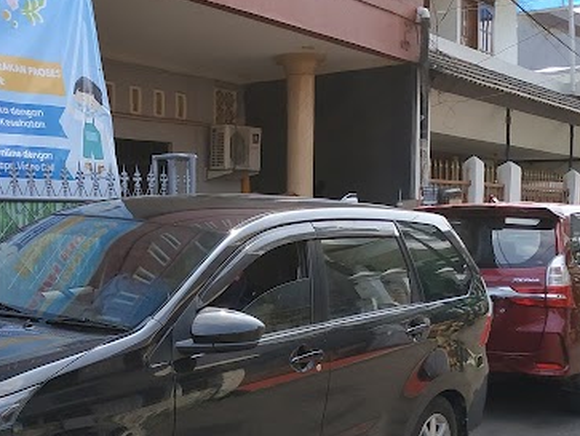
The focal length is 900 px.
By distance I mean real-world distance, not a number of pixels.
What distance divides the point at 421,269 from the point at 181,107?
894cm

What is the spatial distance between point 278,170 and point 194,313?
37.6 feet

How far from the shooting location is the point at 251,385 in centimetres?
391

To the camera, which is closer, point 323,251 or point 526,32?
point 323,251

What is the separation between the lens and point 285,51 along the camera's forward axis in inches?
499

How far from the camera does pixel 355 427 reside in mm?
4650

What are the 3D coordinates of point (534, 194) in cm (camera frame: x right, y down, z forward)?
(473, -43, 1867)

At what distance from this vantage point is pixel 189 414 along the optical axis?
11.8 ft

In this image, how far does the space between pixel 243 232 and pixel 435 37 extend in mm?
12338

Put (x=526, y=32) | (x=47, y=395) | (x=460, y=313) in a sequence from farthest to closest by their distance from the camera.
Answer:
(x=526, y=32)
(x=460, y=313)
(x=47, y=395)

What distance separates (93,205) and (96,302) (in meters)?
1.14

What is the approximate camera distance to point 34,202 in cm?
583

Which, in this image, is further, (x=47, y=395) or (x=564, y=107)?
(x=564, y=107)

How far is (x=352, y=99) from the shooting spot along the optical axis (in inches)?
571

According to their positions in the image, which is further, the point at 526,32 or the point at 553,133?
the point at 526,32

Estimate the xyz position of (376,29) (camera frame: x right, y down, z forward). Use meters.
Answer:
(1.12, -2.52, 12.68)

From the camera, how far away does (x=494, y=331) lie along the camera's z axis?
7.49 metres

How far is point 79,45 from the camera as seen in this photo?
23.6 ft

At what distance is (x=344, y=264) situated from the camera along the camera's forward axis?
4.73 metres

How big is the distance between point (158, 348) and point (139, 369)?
5.2 inches

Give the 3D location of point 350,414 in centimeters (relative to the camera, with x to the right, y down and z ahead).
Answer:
(30, 100, 460)

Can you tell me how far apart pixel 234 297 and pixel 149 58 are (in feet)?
30.8

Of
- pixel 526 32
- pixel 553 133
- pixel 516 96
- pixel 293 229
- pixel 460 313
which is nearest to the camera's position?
pixel 293 229
